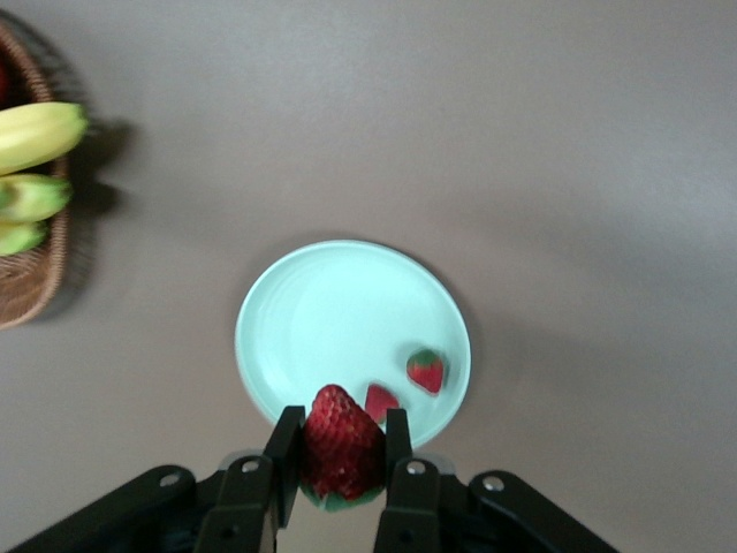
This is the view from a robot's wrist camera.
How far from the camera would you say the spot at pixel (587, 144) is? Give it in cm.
The spot at pixel (587, 144) sits about 31.9 cm away.

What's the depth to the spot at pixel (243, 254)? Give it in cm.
Its depth is about 38.5 cm.

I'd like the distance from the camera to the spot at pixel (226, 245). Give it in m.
I'd estimate 0.385 m.

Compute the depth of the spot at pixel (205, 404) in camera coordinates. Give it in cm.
It's roughly 44.1 cm from the lens.

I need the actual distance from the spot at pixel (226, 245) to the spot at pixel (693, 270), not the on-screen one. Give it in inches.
Roughly 14.7 in.

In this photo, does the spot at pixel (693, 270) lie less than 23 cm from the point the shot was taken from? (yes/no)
No.

